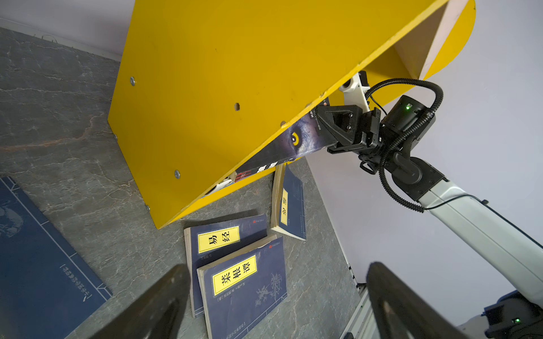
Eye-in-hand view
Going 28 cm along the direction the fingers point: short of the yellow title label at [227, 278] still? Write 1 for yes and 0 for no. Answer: 0
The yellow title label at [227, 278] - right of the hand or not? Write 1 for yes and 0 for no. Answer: 0
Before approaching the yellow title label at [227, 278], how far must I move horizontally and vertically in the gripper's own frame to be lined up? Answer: left: 8.2 cm, down: 22.9 cm
